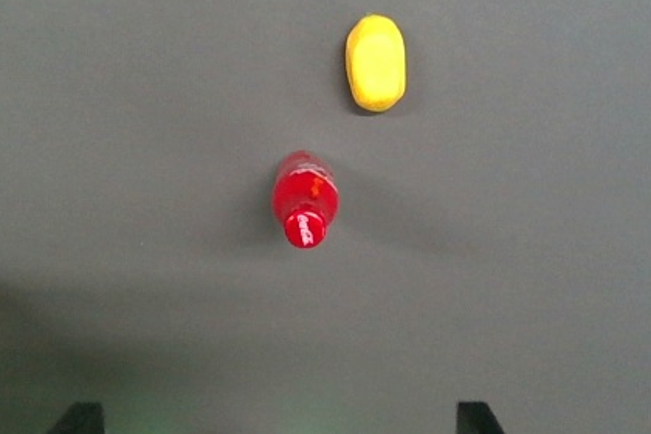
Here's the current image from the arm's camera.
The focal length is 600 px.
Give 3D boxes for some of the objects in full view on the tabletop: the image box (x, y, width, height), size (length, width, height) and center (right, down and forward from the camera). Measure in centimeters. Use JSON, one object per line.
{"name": "red bottle", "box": [273, 150, 66, 98], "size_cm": [4.6, 4.3, 18.7], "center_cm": [-1.8, -2.6, 47.6]}

